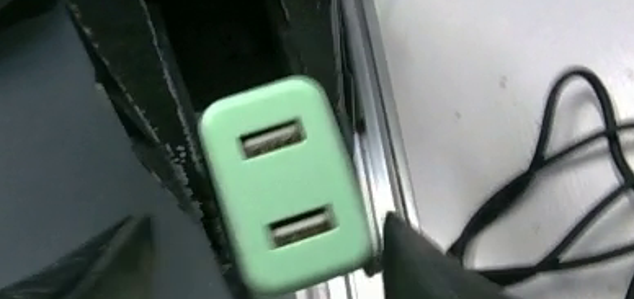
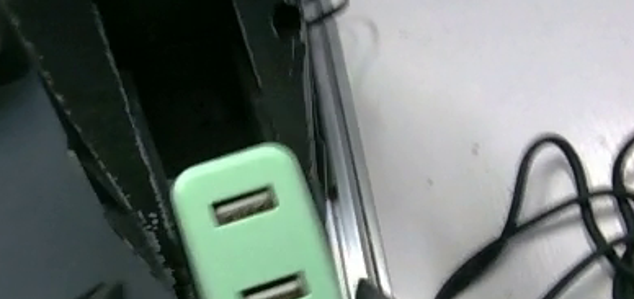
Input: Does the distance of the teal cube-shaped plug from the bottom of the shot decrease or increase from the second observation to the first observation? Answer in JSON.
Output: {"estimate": "increase"}
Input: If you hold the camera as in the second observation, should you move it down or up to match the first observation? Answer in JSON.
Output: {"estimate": "down"}
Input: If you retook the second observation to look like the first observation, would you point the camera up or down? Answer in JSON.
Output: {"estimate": "down"}
